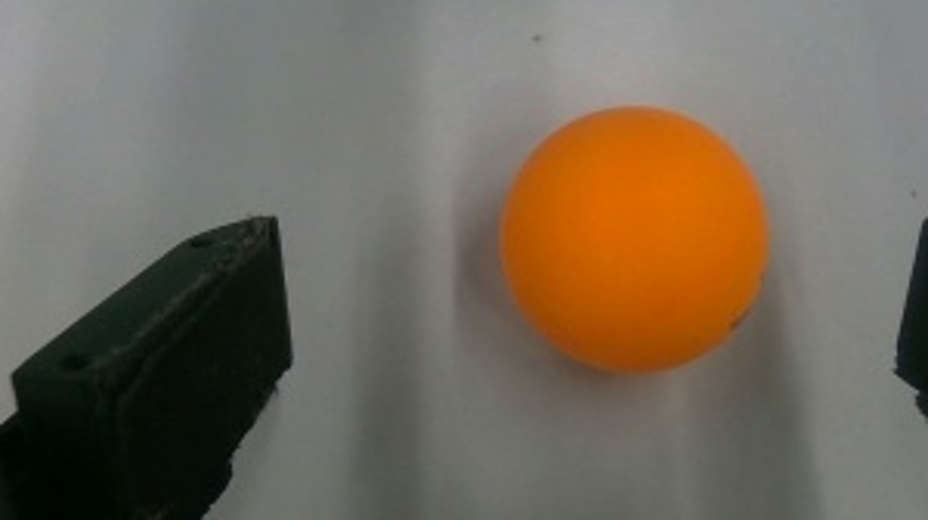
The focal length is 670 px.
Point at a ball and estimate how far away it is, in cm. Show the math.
Position in the image: (638, 242)
Edges: (502, 239), (768, 239)
Span in the image = 768 - 502 = 266 px
True span ~ 3.8 cm
Depth = focal length * true span / span in the image = 670 * 3.8 / 266 = 9.6 cm
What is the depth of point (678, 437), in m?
0.12
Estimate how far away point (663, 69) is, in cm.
13.1
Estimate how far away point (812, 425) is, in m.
0.12
